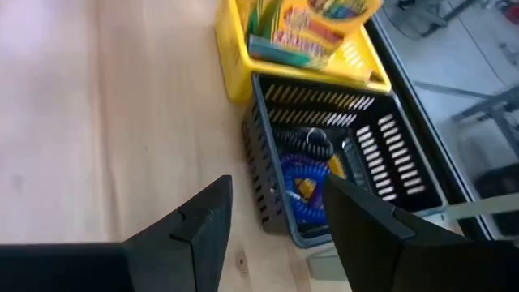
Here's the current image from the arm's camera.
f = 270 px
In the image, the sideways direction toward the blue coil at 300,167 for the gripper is right.
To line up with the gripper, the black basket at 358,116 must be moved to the left in this image.
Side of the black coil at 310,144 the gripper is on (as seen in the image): left
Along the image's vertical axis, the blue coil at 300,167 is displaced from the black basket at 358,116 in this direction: down.
